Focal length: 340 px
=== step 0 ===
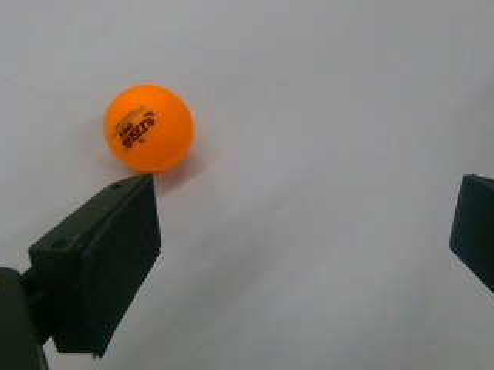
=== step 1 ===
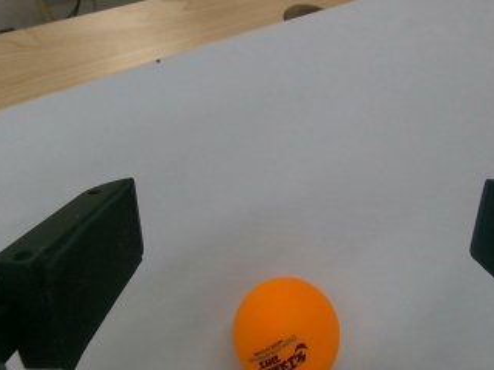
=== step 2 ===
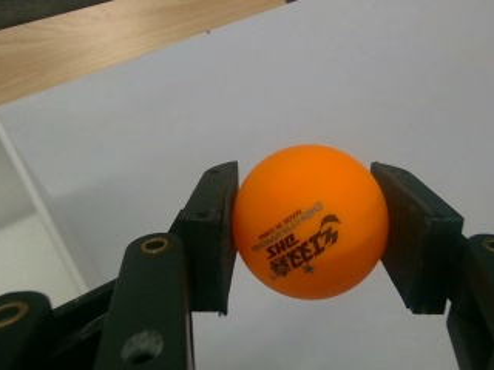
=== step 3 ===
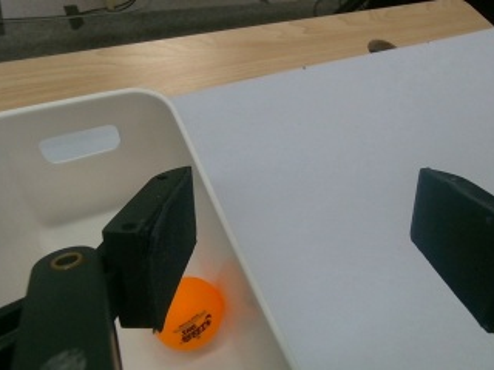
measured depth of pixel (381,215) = 280 millimeters
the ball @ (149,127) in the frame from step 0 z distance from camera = 142 millimeters
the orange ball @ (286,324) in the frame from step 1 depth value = 110 millimeters
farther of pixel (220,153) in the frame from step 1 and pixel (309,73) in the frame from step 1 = pixel (309,73) in the frame from step 1
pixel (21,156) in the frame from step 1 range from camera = 186 millimeters
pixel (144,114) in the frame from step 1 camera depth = 206 millimeters
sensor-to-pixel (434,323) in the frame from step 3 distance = 238 millimeters
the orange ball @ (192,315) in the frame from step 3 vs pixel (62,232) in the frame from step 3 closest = the orange ball @ (192,315) in the frame from step 3
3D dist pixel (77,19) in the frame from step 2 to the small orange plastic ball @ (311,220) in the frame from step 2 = 364 millimeters
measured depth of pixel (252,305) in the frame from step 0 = 145 millimeters
